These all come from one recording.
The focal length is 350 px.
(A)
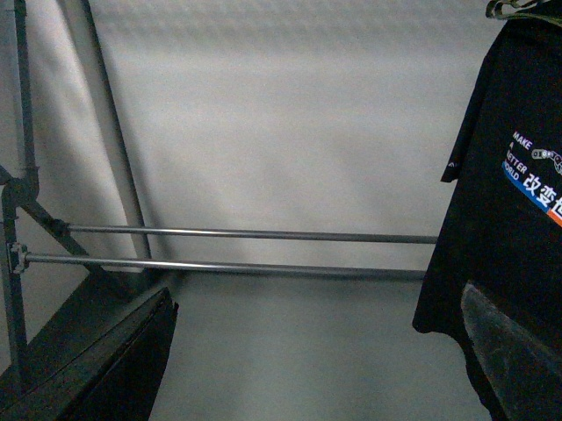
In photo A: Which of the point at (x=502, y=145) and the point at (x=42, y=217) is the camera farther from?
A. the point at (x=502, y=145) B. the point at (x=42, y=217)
B
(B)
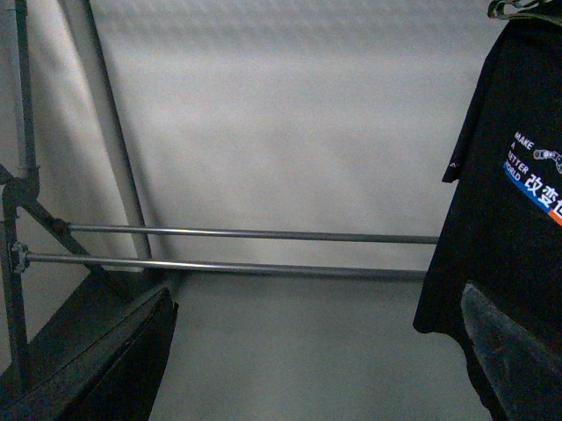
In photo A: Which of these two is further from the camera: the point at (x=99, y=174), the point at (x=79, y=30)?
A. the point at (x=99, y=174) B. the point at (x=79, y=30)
A
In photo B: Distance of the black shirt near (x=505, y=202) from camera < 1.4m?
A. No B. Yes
B
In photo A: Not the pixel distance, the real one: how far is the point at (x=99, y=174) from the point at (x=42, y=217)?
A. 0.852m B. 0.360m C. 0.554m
B
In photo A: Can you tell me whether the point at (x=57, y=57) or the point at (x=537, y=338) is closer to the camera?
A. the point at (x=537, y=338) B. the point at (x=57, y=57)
A
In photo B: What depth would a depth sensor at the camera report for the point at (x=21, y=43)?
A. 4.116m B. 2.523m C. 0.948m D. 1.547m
C
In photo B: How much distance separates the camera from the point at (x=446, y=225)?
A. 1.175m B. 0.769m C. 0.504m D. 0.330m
B
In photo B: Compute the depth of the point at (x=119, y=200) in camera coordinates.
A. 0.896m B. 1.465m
B
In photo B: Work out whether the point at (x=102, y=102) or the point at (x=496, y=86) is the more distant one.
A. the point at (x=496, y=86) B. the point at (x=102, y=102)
B
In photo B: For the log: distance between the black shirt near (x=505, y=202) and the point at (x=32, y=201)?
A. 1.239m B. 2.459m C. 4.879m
A
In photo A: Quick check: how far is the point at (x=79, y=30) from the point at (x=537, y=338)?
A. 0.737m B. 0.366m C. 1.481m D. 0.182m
C
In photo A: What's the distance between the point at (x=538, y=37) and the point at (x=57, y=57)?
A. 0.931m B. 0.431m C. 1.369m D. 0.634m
C
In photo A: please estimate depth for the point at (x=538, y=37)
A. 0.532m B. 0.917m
A
